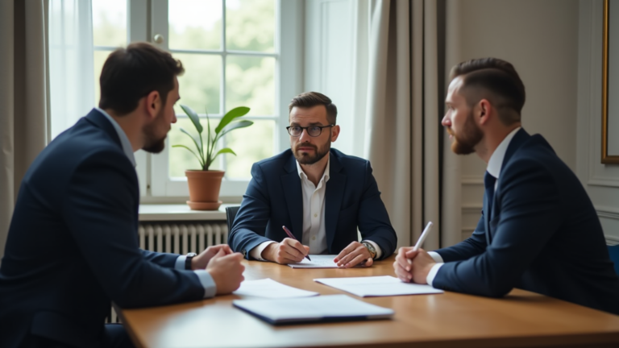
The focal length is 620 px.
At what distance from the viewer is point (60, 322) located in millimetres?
1446

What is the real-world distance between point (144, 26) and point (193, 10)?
308mm

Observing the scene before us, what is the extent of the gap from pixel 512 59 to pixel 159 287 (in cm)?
280

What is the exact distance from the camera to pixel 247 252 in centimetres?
230

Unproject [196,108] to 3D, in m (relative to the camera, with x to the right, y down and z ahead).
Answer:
(-0.68, -0.40, 3.72)

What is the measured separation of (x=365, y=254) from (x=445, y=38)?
1.75 metres

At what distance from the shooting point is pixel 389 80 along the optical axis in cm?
342

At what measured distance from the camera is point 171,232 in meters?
3.36

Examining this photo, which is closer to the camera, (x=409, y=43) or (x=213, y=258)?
(x=213, y=258)

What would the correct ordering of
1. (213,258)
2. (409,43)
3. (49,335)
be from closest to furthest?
(49,335) < (213,258) < (409,43)

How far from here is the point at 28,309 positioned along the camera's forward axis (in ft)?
4.74

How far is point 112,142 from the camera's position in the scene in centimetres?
157

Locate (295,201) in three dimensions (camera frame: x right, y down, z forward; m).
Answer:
(-0.06, 0.12, 2.67)

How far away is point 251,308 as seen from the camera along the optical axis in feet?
4.62

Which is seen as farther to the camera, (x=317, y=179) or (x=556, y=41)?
(x=556, y=41)

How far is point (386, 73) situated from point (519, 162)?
175cm

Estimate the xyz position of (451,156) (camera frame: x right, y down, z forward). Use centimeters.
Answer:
(78, -9, 338)

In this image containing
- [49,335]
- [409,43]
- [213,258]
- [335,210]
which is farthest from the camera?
[409,43]

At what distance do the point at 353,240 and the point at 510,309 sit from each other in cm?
129

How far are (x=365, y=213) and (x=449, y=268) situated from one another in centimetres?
97

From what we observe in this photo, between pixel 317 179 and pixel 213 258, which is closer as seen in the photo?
pixel 213 258

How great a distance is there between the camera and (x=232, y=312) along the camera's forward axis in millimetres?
1417

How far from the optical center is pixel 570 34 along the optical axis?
366 centimetres
